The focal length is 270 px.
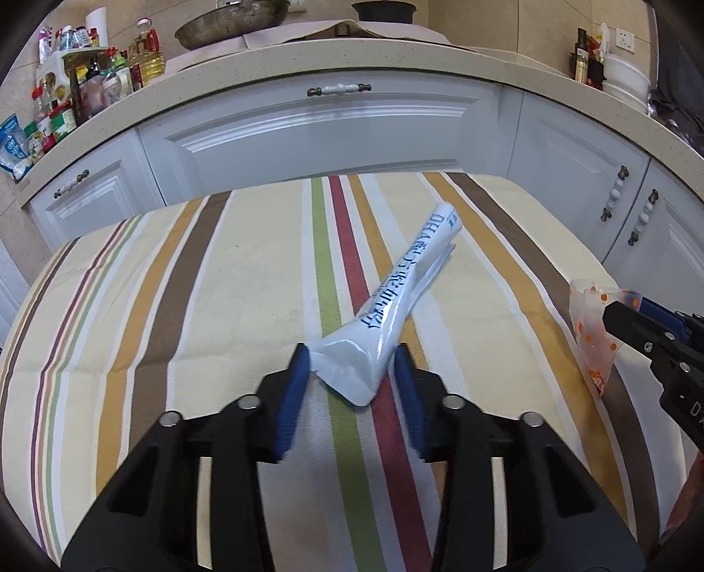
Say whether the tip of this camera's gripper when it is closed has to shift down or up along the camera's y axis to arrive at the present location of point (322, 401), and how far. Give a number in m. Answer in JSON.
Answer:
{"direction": "down", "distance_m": 0.023}

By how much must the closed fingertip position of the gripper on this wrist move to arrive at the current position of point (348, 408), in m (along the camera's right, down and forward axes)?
(-0.002, 0.025, -0.008)

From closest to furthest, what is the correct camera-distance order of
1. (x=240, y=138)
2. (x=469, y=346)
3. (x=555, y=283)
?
(x=469, y=346) < (x=555, y=283) < (x=240, y=138)

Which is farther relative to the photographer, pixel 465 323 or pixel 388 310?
pixel 465 323

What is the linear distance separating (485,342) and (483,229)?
0.387 ft

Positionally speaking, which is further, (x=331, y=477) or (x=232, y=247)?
(x=232, y=247)

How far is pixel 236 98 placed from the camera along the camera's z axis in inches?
14.35

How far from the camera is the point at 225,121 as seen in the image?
0.39 meters

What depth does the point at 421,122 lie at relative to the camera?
0.50 meters

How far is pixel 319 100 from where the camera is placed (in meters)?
0.42

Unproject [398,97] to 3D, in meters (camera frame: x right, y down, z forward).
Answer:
(0.092, -0.378, 0.448)

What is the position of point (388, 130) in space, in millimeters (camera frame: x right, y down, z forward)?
(73, -319, 498)

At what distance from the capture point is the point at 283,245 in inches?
8.31

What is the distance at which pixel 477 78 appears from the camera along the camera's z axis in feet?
1.42

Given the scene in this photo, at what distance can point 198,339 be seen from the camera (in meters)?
0.15

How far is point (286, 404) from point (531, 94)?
0.70m

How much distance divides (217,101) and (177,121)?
3.32 inches

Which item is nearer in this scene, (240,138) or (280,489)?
(280,489)

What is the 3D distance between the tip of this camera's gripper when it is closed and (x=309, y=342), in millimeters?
30

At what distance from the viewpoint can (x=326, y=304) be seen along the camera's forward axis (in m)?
0.17

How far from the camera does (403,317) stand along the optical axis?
0.438 ft

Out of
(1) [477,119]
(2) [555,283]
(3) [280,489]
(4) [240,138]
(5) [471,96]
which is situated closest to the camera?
(3) [280,489]

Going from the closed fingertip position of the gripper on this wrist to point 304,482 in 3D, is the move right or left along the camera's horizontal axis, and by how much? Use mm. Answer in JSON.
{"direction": "left", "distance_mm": 22}

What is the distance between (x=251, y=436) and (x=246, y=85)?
0.51 metres

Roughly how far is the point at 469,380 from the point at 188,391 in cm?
15.5

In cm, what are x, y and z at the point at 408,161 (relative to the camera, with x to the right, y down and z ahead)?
(12.6, -27.9, 56.4)

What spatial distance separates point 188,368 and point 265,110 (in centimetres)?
45.7
